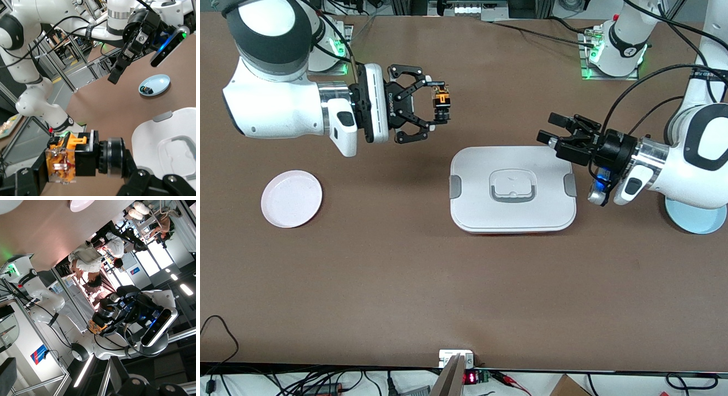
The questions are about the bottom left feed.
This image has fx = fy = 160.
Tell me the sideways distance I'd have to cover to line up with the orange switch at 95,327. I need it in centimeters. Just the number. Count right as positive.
7.9
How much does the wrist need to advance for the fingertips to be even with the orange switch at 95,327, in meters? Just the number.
0.346
